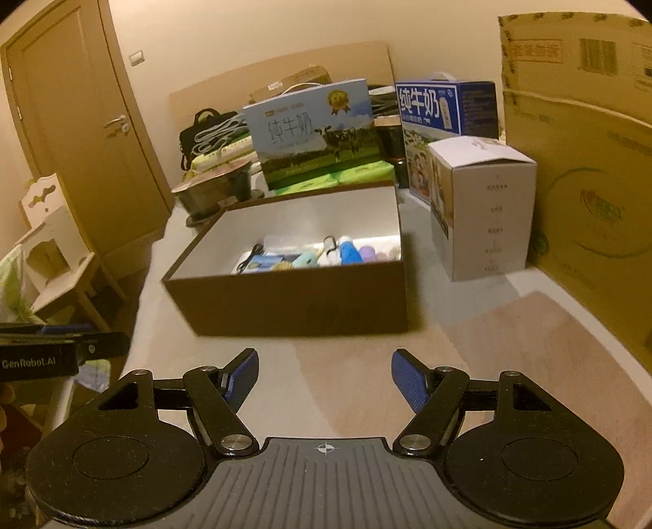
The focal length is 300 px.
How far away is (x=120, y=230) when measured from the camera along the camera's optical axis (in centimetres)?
169.5

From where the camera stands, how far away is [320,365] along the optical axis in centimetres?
38.0

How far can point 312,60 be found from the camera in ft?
4.693

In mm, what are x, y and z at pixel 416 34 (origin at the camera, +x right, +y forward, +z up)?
(582, 1374, 1557)

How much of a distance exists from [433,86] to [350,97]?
19.9 cm

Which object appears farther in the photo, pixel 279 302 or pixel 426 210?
pixel 426 210

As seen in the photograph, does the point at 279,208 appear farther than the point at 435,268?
Yes

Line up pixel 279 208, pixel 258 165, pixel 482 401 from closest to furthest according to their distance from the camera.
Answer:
1. pixel 482 401
2. pixel 279 208
3. pixel 258 165

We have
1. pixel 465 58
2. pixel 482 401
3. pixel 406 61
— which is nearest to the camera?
pixel 482 401

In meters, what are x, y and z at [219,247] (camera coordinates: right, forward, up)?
(-0.201, 0.562, 0.067)

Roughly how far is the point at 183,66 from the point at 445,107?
160.2 centimetres

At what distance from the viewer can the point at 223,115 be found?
142.4 centimetres

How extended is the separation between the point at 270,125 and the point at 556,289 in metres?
0.616

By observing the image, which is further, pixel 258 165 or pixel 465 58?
pixel 465 58

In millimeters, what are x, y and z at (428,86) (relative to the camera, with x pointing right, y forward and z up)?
(192, 449, 359)

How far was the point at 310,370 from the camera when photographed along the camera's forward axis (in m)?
0.377

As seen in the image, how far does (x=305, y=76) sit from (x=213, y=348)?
4.858 feet

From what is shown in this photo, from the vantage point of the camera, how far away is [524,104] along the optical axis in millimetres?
307

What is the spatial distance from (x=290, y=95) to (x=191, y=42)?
1348mm

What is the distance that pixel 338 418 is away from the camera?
1.033ft

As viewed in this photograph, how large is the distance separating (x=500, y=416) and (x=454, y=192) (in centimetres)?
34.9

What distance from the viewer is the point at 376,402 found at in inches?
12.56

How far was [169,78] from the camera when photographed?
4.235 feet
